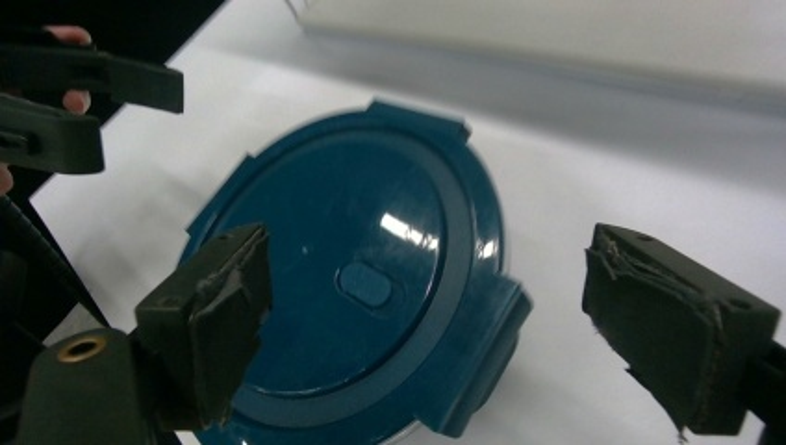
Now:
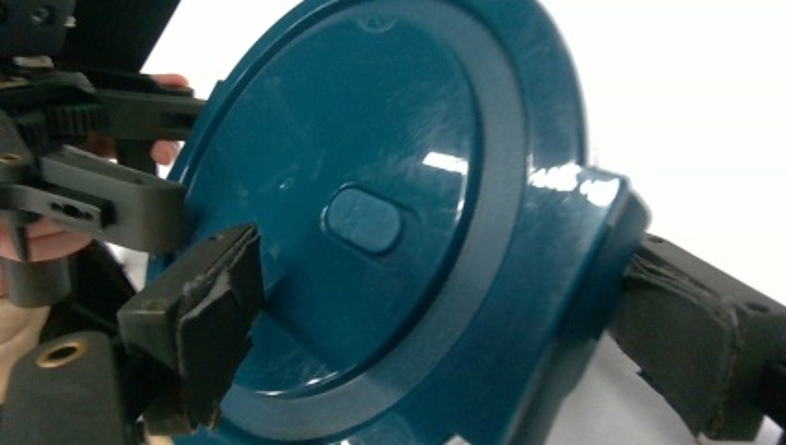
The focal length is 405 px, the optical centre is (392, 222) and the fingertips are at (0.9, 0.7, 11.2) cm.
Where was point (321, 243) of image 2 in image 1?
[330, 293]
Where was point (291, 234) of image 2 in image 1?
[310, 285]
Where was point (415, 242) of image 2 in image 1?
[400, 303]
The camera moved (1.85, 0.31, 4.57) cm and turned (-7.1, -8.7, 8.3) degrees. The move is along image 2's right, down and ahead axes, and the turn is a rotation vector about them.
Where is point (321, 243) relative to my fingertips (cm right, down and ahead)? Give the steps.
Match in image 1: (330, 293)
Lens distortion: small
With the camera's turn undone = (330, 293) rotated by (7.1, 8.7, -8.3) degrees = (399, 245)
Disparity in x = 399 - 321 = 78 px
Pixels from centre = 399 - 392 = 7 px
Depth = (focal length × move right - pixels from centre × move ahead) / disparity = (405 × 1.85 - 7 × 4.57) / 78 = (749.25 - 31.99) / 78 = 717.26 / 78 = 9.2 cm
Right of the camera = (x - centre x) × depth / focal length = (321 - 392) × 9.2 / 405 = -1.6 cm
Down from the camera = (y - centre y) × depth / focal length = (243 - 222) × 9.2 / 405 = 0.5 cm
Offset = (right, down, depth) - fingertips = (-1.6, 0.5, 9.2) - (0.9, 0.7, 11.2) = (-2.5, -0.2, -2.0) cm
Between the fingers? maybe
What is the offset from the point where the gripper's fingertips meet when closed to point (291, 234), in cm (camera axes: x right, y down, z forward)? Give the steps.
Match in image 1: (310, 285)
Lens distortion: small
With the camera's turn undone = (310, 285) rotated by (7.1, 8.7, -8.3) degrees = (379, 240)
Disparity in x = 379 - 291 = 88 px
Pixels from centre = 379 - 392 = -13 px
Depth = (focal length × move right - pixels from centre × move ahead) / disparity = (405 × 1.85 - (-13) × 4.57) / 88 = (749.25 - (-59.41)) / 88 = 808.66 / 88 = 9.2 cm
Right of the camera = (x - centre x) × depth / focal length = (291 - 392) × 9.2 / 405 = -2.3 cm
Down from the camera = (y - centre y) × depth / focal length = (234 - 222) × 9.2 / 405 = 0.3 cm
Offset = (right, down, depth) - fingertips = (-2.3, 0.3, 9.2) - (0.9, 0.7, 11.2) = (-3.2, -0.4, -2.0) cm
Between the fingers? maybe
